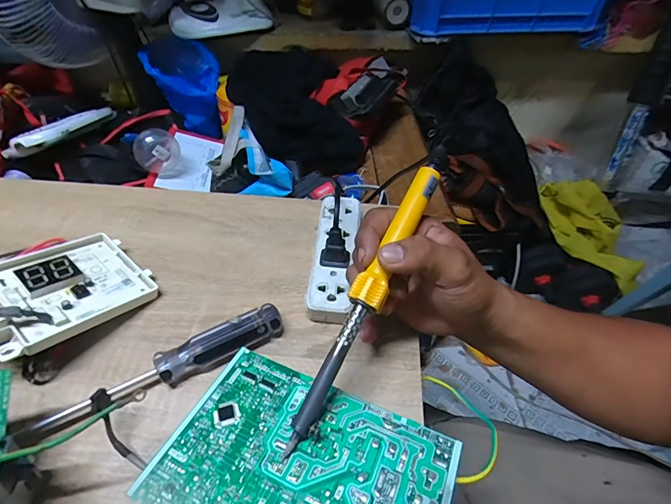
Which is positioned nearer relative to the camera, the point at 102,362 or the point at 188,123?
the point at 102,362

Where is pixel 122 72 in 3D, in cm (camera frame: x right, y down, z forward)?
(-50.5, -42.5, 91.1)

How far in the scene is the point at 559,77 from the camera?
4.108 ft

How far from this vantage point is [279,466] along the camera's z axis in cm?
24.1

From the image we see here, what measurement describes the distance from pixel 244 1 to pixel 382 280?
3.191 feet

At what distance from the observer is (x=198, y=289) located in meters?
0.367

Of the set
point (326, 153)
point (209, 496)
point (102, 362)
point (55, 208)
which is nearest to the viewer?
point (209, 496)

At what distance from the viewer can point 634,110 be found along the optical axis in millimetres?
1212

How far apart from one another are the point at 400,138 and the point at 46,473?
859mm

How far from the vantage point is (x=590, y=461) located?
0.397 metres

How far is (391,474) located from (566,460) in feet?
0.891

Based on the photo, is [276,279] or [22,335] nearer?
[22,335]

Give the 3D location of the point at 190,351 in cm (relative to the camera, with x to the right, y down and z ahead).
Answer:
(-11.5, 7.9, 30.5)

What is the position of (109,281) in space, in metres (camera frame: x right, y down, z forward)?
(-0.204, 0.027, 0.348)

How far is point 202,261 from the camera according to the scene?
0.389 metres

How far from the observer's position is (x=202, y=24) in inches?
37.03

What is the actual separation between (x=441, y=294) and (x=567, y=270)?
3.488 feet

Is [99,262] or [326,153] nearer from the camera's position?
[99,262]

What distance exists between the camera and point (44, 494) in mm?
257

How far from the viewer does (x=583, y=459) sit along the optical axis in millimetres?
399

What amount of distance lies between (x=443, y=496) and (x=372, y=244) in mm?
163

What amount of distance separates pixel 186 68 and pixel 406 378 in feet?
3.186

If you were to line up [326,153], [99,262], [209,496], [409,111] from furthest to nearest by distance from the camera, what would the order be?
[409,111] > [326,153] > [99,262] > [209,496]
